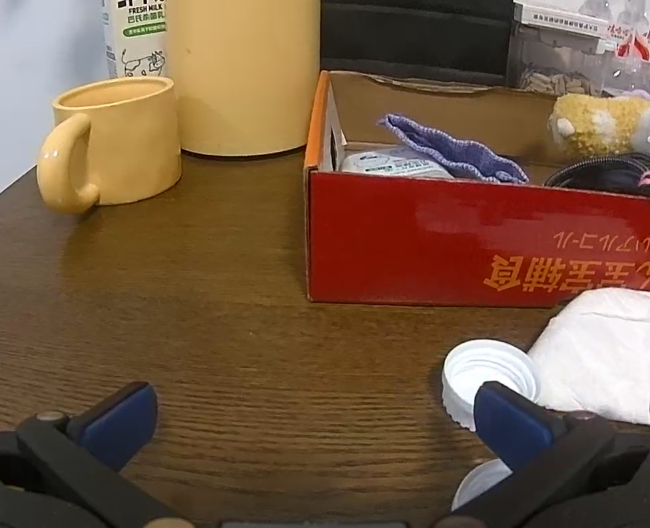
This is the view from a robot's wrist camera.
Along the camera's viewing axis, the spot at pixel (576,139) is 33cm out.
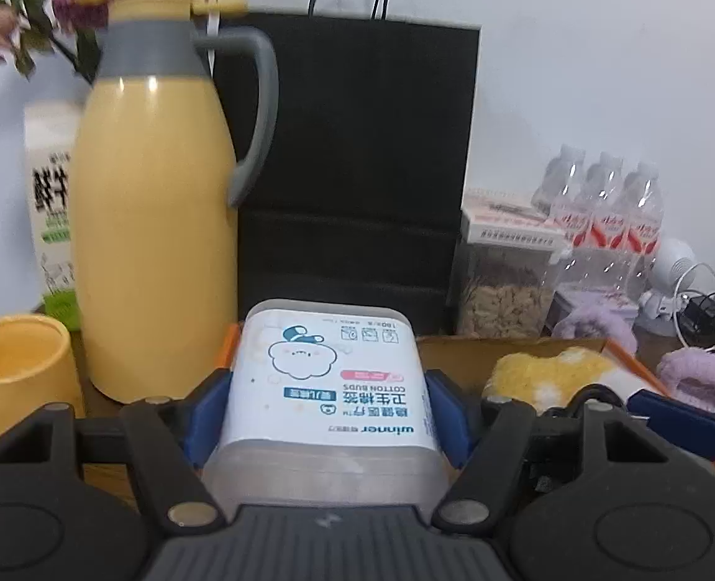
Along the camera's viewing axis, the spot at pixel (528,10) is 47cm out.
